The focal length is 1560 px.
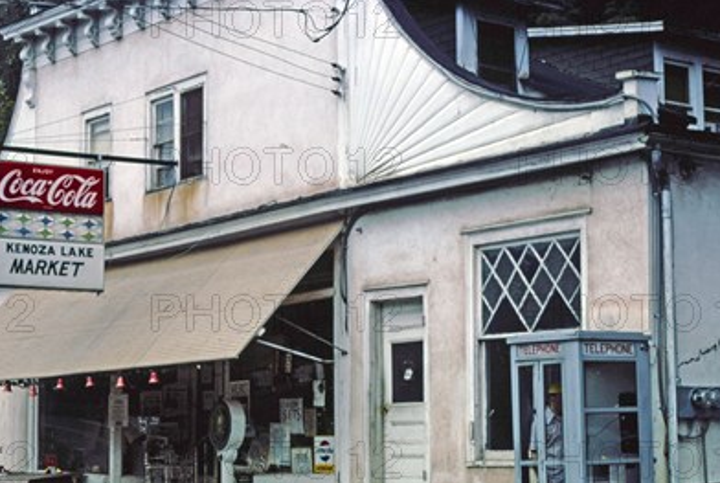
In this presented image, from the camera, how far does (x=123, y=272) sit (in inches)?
909

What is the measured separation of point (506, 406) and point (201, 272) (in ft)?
18.4

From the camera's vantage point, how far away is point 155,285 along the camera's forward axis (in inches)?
846

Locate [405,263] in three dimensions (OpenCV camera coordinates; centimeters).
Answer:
(52, 26, 1811)

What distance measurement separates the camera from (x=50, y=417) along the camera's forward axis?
2489 centimetres

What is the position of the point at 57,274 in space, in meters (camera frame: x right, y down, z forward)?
(-3.91, 0.43, 20.11)

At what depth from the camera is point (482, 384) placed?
17006 millimetres

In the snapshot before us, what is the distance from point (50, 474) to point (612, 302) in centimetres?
1047

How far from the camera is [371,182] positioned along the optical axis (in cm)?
1847

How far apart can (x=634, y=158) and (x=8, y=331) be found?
469 inches

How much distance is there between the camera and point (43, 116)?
84.5 feet

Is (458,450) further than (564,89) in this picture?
No

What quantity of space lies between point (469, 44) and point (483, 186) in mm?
3829

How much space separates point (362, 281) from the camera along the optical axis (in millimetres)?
18701

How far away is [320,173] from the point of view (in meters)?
19.8

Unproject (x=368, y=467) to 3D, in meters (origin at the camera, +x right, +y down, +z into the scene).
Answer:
(0.10, 2.65, 18.30)

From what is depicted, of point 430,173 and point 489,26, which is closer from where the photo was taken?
point 430,173

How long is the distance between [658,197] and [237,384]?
7.97 m

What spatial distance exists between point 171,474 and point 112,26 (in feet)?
22.9

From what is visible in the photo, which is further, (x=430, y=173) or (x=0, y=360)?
(x=0, y=360)

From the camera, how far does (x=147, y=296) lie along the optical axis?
21.3 metres
